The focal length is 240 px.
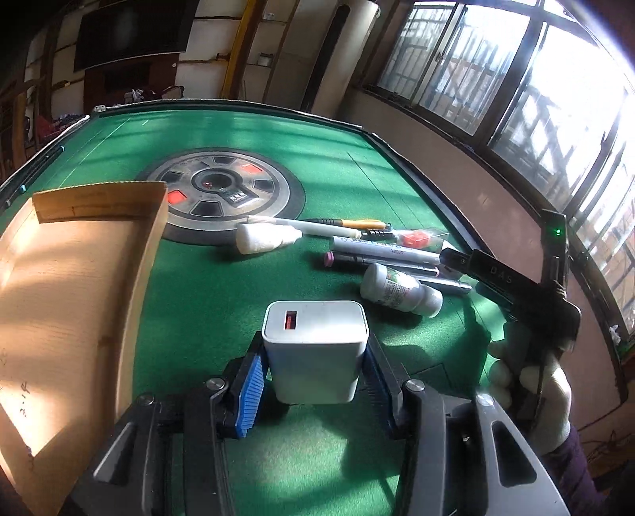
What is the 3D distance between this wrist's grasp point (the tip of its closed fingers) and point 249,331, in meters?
0.06

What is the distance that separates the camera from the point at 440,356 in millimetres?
206

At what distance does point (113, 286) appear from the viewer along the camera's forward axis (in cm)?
14.5

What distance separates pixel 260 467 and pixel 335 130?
2.340ft

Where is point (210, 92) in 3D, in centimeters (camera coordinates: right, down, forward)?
(-96.2, -171.2, 166.4)

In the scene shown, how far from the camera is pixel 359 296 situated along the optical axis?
22.4 cm

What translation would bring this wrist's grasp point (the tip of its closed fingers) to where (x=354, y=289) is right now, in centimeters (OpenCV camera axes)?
(3.9, -2.1, 9.8)

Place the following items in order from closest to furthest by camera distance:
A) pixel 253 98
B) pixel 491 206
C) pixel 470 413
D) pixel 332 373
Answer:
pixel 470 413 → pixel 332 373 → pixel 491 206 → pixel 253 98

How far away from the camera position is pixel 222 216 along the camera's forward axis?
238 mm

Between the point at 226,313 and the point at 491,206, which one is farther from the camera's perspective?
the point at 491,206

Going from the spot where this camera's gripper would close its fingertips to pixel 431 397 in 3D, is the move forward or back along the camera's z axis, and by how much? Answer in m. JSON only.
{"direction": "back", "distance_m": 0.065}

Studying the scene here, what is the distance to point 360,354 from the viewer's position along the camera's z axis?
9.9 cm

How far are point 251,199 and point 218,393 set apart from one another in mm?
241

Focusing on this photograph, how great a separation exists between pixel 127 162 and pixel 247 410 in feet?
1.25

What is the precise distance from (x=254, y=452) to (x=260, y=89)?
2.42 meters

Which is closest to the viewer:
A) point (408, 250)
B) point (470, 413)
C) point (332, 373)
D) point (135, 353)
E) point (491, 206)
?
point (470, 413)

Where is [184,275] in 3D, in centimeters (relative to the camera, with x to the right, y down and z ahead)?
(-10.6, 0.1, 18.2)

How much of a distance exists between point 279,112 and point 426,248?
53.8cm

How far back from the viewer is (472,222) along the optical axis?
3.174 feet

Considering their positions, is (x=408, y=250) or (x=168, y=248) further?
(x=408, y=250)

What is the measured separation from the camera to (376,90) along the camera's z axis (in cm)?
157.0

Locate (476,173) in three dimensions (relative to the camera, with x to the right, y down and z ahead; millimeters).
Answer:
(778, -484, 900)

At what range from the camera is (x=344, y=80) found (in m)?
1.55

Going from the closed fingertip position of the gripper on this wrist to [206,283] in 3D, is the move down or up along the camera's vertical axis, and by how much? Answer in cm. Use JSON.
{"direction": "up", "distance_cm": 2.8}

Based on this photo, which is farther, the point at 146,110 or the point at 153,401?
the point at 146,110

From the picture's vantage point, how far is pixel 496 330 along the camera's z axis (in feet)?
0.85

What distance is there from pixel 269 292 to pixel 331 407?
4.04 inches
